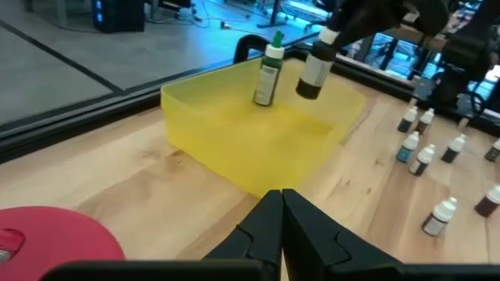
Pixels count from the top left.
Along the approach vector, what's the offset from the TCP to the white cap at pixel x=498, y=194? -> To be level with the white cap at pixel x=498, y=194, the gripper must still advance 0.235 meters.
Should the hand be moved left or right to match up with the white cap at pixel x=498, y=194? -> To line up with the white cap at pixel x=498, y=194, the gripper must shift right.
Vertically, in the gripper's view, how far is the green bottle at pixel x=270, y=67 from the jaws' center line? -> In the gripper's frame, the green bottle at pixel x=270, y=67 sits relative to its pointing line, up or down, at 0.017 meters up.
Operator check: the yellow tray at pixel x=244, y=155 left or right of TCP? -> To line up with the yellow tray at pixel x=244, y=155, the gripper must shift left.
